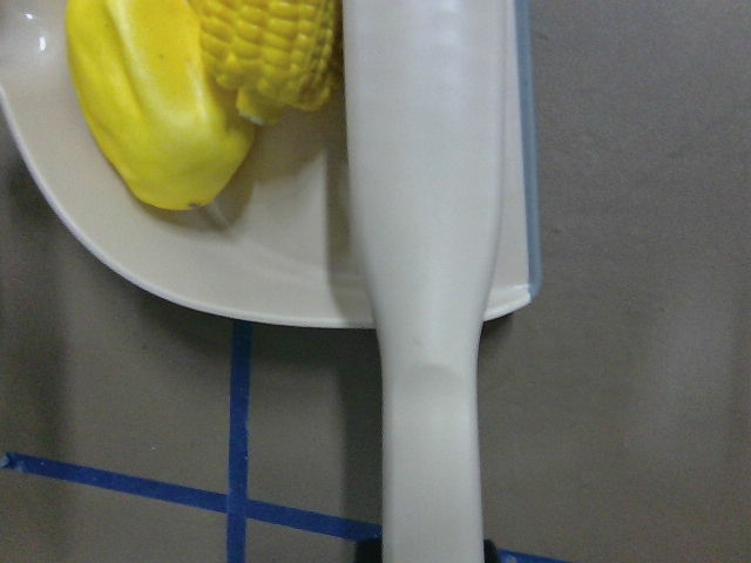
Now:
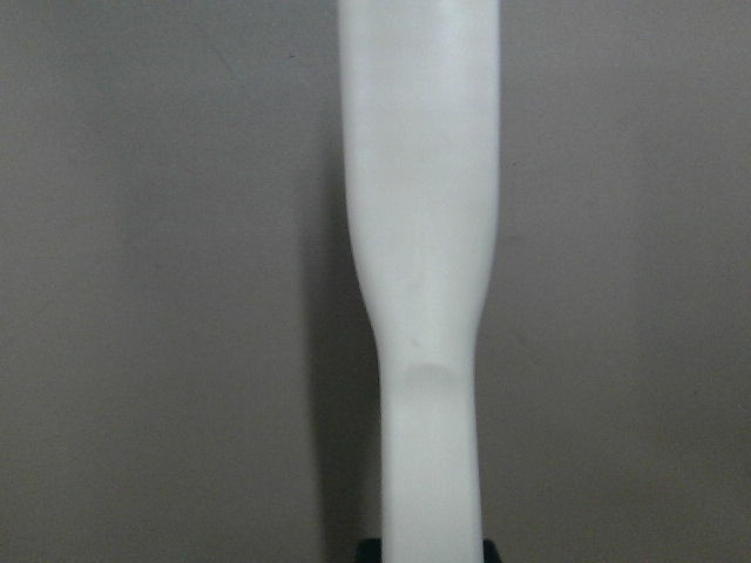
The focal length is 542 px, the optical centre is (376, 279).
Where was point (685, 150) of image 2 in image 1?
out of view
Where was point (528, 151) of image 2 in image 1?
out of view
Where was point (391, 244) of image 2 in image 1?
moved
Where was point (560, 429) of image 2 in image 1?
out of view
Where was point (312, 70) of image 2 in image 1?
out of view
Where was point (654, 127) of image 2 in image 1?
out of view
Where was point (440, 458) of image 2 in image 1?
moved
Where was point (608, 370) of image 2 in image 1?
out of view
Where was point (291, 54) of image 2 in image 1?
out of view
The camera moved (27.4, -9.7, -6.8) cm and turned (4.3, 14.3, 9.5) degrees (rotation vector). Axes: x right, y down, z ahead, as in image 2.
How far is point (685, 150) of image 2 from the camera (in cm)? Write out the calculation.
In image 1: out of view, so can't triangulate
Estimated depth ≈ 30.6 cm
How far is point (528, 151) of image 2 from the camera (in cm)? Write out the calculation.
In image 1: out of view, so can't triangulate
Estimated depth ≈ 30.1 cm
